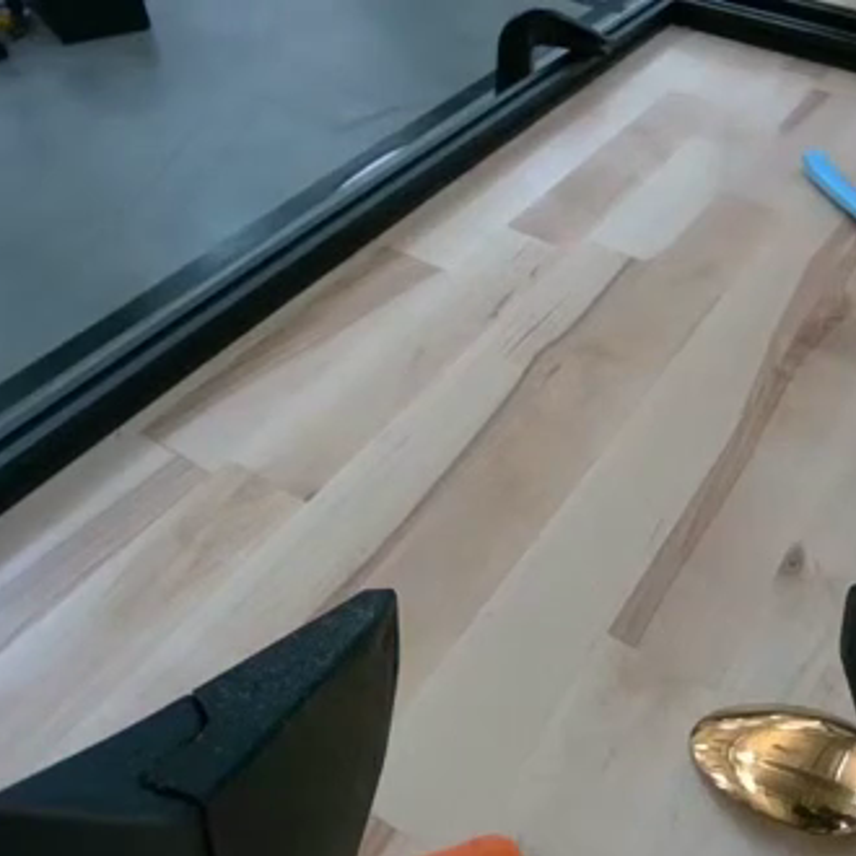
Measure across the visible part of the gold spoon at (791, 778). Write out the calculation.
Physical span ≈ 3.8 cm
Edges: (778, 818), (813, 712)
Apparent span = √((813 - 778)² + (818 - 712)²) = 112 px
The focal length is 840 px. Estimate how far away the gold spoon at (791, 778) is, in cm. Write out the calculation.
Depth = focal length × physical span / apparent span = 840 × 3.8 / 112 = 28.5 cm
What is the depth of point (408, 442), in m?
0.370
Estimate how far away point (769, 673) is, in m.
0.301
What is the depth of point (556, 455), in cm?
36.7
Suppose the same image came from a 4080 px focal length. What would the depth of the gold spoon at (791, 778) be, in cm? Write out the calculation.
Depth = focal length × physical span / apparent span = 4080 × 3.8 / 112 = 138.4 cm
